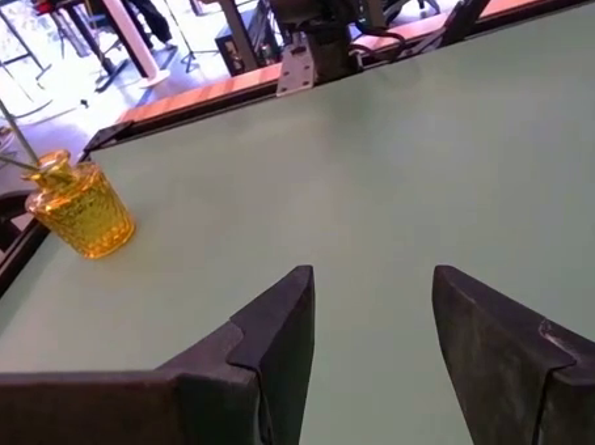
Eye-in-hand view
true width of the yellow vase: 6.7 cm
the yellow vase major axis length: 10.0 cm
